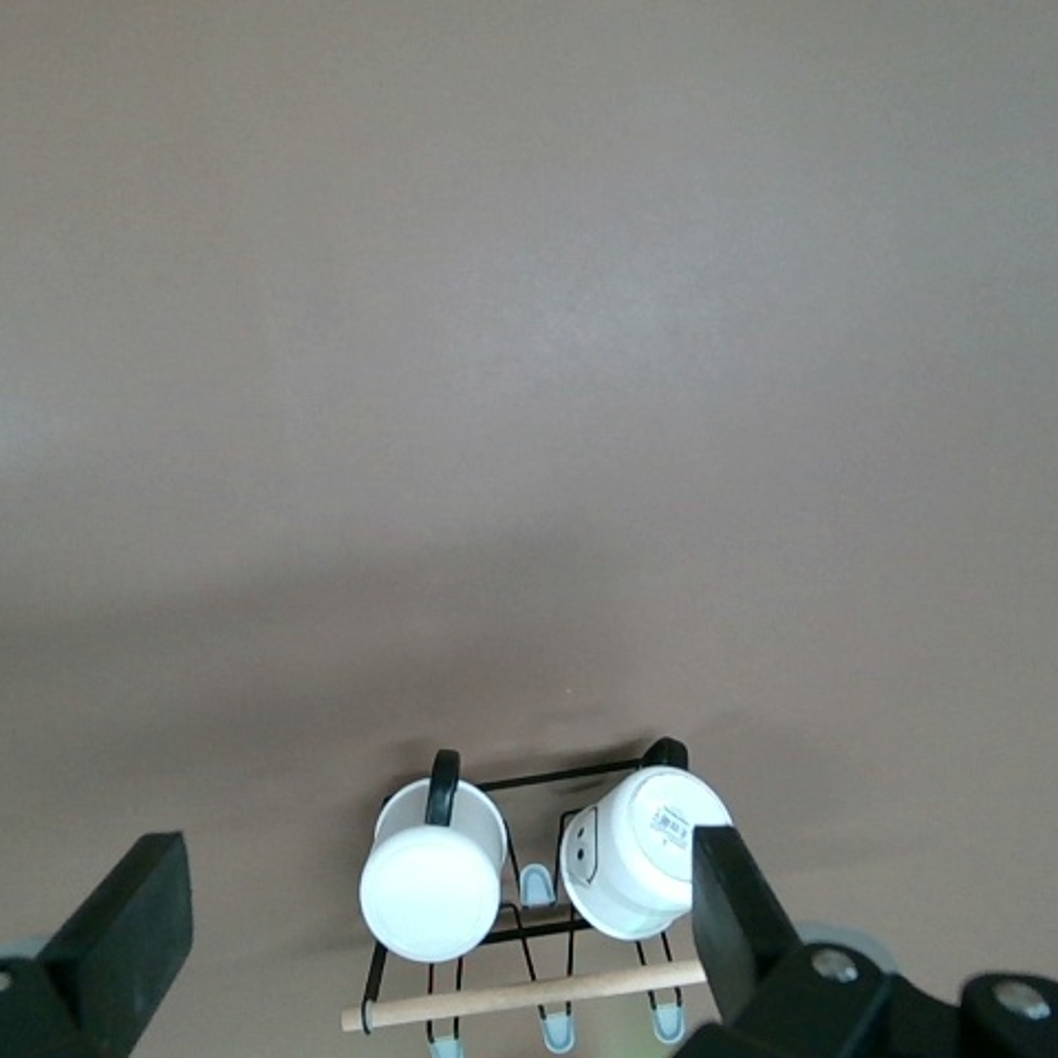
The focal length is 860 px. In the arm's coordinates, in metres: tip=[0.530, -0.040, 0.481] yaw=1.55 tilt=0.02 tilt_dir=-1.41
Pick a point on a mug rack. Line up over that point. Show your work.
Mug rack: pixel (428, 1008)
Where the gripper would land: (488, 536)
Error right in the image ~ -0.036 m
Error up in the image ~ -0.267 m
Image right, in the arm's axes = (cos(yaw), sin(yaw)) = (cos(1.55), sin(1.55)) = (0.021, 1.000)
Image up, in the arm's axes = (-sin(yaw), cos(yaw)) = (-1.000, 0.021)
Move = error right * image right + error up * image up = -0.036 * (0.021, 1.000) + (-0.267) * (-1.000, 0.021) = (0.266, -0.042) m
New position = tip + move = (0.530, -0.040) + (0.266, -0.042) = (0.796, -0.082) m
Distance to move = sqrt(0.266**2 + (-0.042)**2) = 0.269 m
Already lined up (within 0.02 m)? 0.269 >= 0.02, so no
